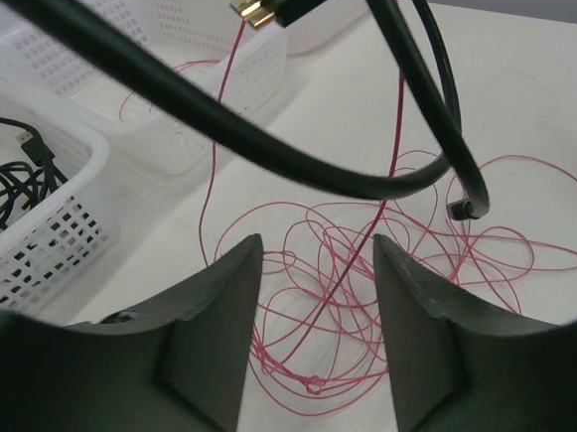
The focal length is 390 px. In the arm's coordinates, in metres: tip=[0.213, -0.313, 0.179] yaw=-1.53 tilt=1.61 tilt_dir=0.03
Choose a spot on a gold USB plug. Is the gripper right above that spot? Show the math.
Gold USB plug: at (245, 5)
Spot straight below the gripper: (305, 247)
Error right in the image ≈ 0.003 m
Error up in the image ≈ 0.000 m
Image right, in the arm's axes = (cos(yaw), sin(yaw)) = (cos(-1.53), sin(-1.53)) = (0.041, -0.999)
Image up, in the arm's axes = (-sin(yaw), cos(yaw)) = (0.999, 0.041)
Move = error right * image right + error up * image up = 0.003 * (0.041, -0.999) + 0.000 * (0.999, 0.041) = (0.000, -0.003) m
Goal = tip + move = (0.213, -0.313) + (0.000, -0.003) = (0.213, -0.316) m
Distance to move = sqrt(0.000^2 + (-0.003)^2) = 0.003 m
Lined up (within 0.02 m)? 0.003 < 0.02, so yes
